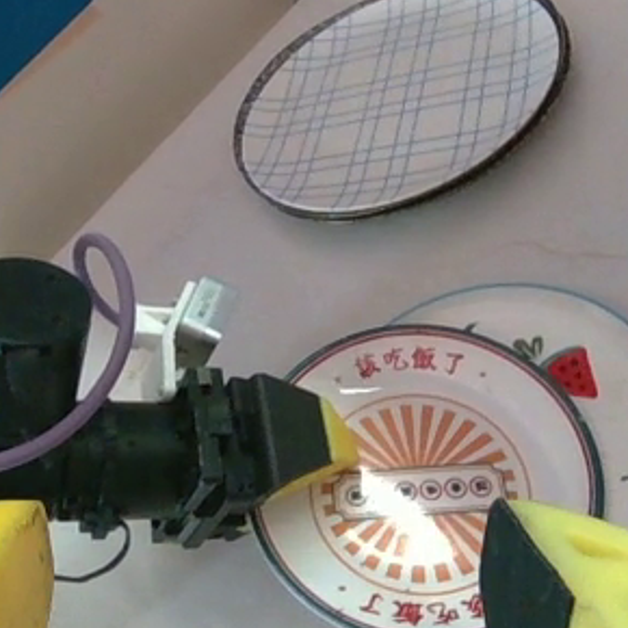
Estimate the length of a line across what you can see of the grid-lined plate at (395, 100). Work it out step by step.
Physical size: about 26.1 cm
Edges: (246, 175), (560, 18)
Apparent size = sqrt((560 - 246)^2 + (175 - 18)^2) = 351 px
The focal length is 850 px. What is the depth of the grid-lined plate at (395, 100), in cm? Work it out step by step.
Distance from the camera = focal length * physical size / apparent size = 850 * 26.1 / 351 = 63.2 cm
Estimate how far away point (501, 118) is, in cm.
58.7
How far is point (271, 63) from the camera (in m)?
0.765
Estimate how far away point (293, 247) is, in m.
0.649
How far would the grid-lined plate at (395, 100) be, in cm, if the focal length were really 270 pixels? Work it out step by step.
Distance from the camera = focal length * physical size / apparent size = 270 * 26.1 / 351 = 20.1 cm
